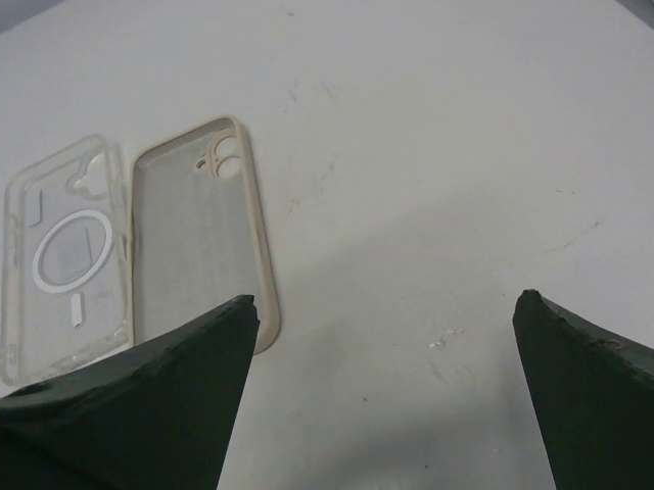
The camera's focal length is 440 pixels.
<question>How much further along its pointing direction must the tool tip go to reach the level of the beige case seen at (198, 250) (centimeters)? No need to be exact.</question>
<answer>7 cm</answer>
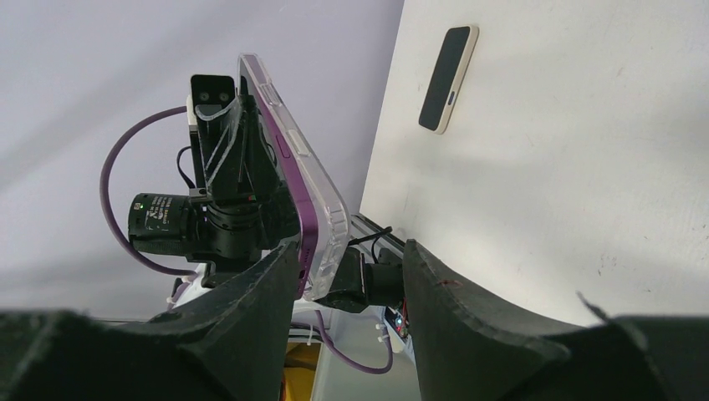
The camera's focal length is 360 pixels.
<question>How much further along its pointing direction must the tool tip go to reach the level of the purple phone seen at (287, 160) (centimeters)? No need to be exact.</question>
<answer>5 cm</answer>
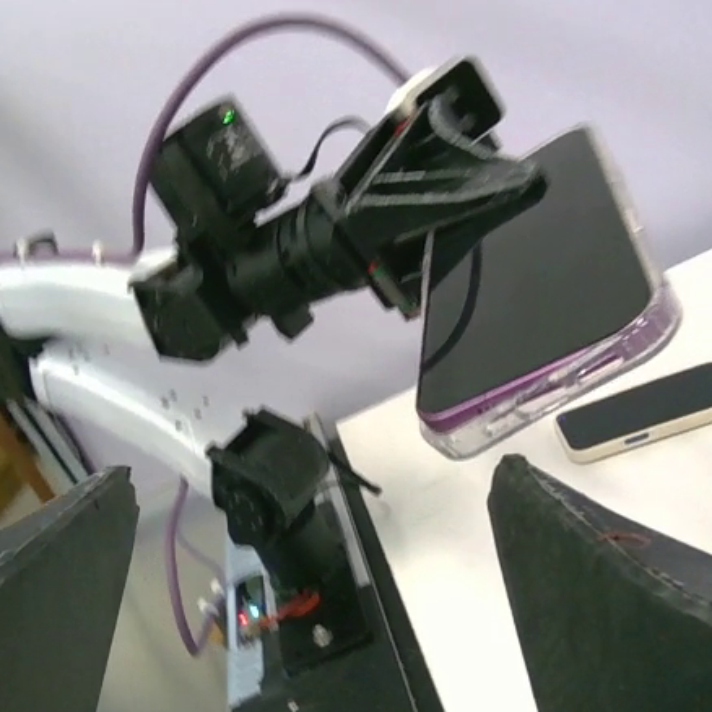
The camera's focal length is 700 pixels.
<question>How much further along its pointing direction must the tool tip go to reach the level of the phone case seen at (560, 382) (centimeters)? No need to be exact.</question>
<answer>3 cm</answer>
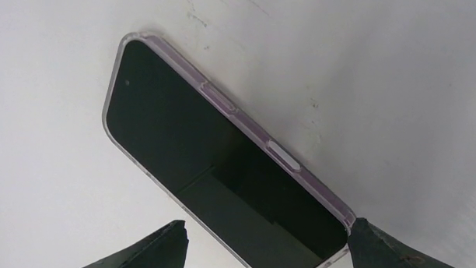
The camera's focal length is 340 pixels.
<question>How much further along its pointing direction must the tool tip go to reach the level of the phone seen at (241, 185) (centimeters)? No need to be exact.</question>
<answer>3 cm</answer>
